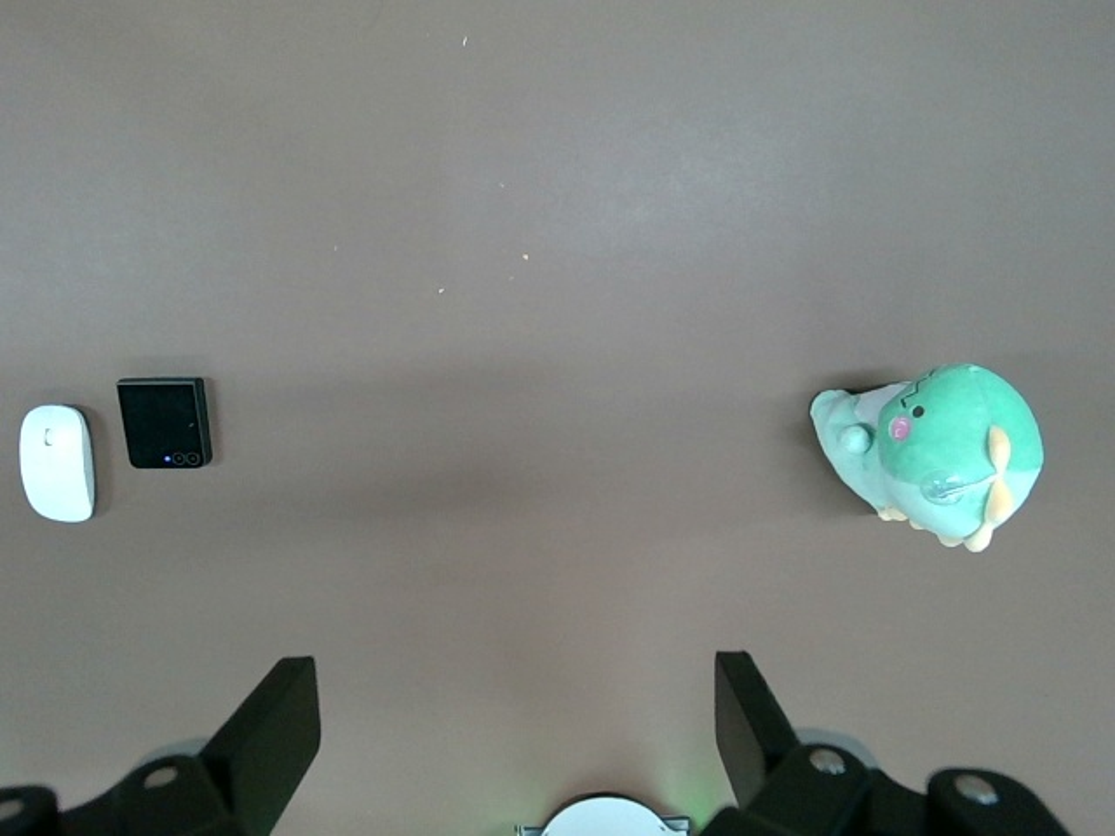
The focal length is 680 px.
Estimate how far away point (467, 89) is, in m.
0.556
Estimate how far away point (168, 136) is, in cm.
56.7
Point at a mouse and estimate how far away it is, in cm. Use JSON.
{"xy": [56, 451], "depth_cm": 60.6}
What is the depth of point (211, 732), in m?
0.701
